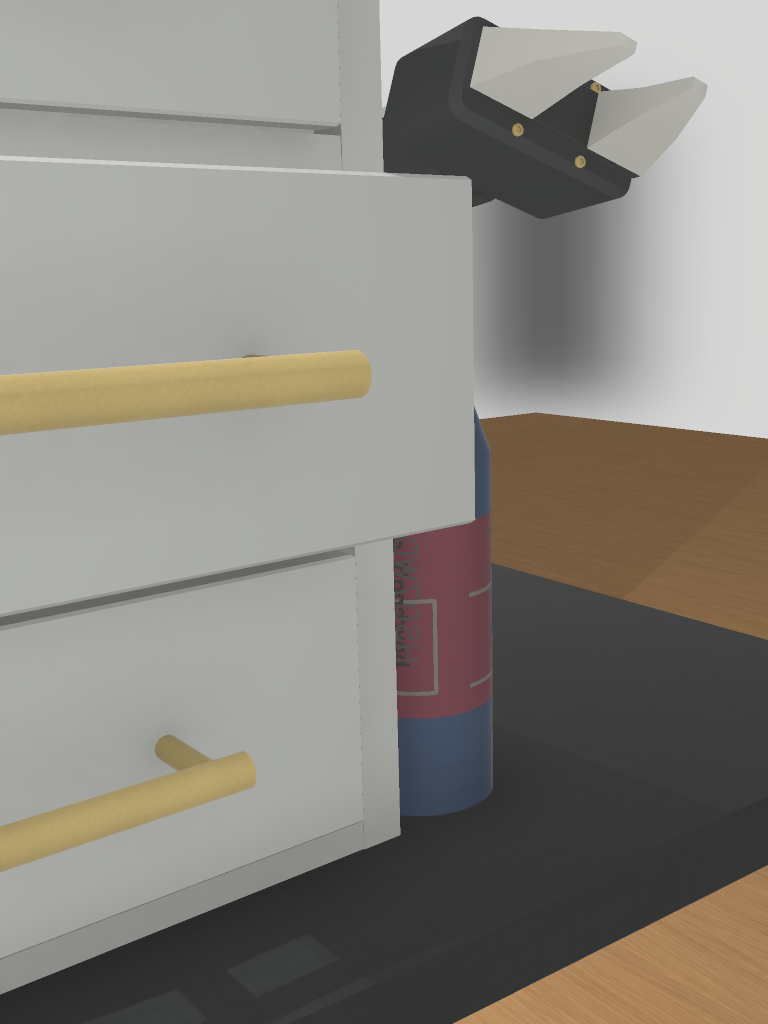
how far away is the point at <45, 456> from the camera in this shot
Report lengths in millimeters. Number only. 247
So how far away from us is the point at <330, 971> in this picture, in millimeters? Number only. 343
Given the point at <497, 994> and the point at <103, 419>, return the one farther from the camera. point at <497, 994>
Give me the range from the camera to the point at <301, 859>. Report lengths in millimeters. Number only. 399
